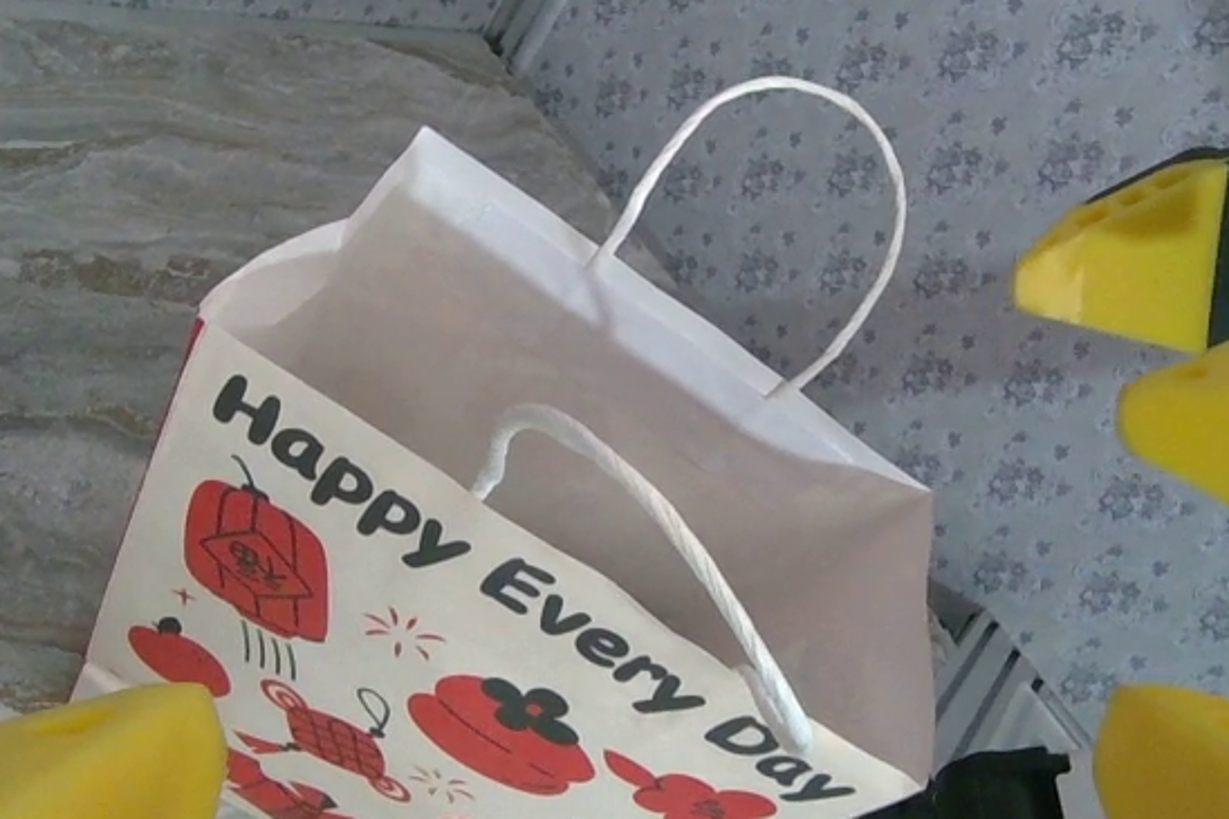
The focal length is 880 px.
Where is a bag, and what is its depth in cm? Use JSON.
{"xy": [467, 665], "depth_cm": 23.7}
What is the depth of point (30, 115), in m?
0.51
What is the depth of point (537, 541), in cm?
20.2
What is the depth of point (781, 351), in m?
0.84
